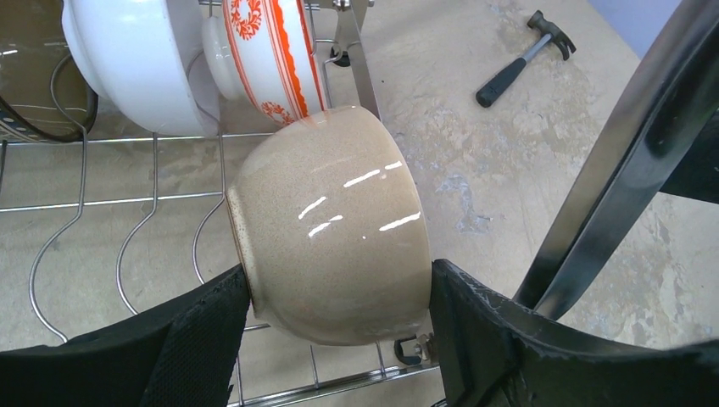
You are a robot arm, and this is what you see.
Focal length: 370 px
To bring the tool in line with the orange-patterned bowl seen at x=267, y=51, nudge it left.
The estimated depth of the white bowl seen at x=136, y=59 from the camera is 163 millimetres.
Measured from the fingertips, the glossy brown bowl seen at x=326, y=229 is 30 millimetres away.
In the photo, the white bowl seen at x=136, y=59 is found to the left of the gripper.
